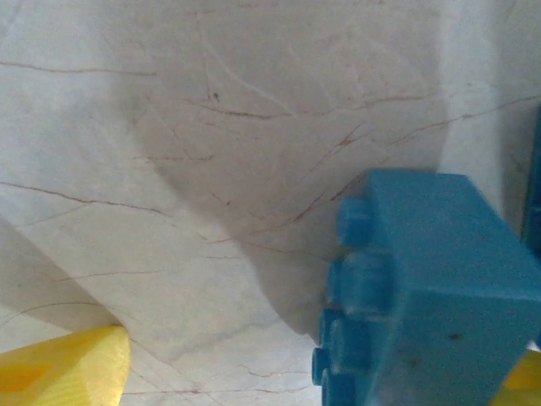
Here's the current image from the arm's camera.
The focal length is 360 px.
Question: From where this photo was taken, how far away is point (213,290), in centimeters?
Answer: Around 8.4 centimeters

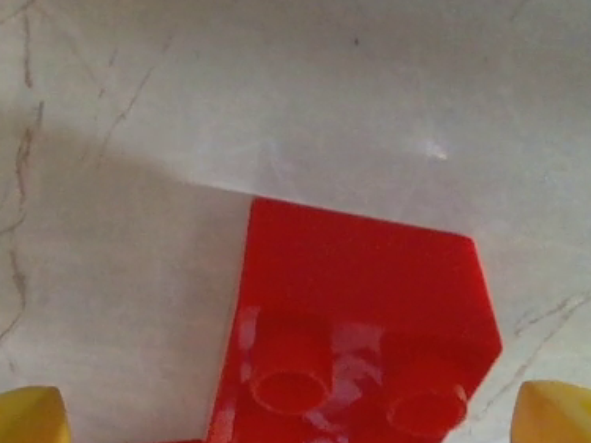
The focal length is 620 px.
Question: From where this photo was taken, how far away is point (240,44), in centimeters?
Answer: Around 7.0 centimeters

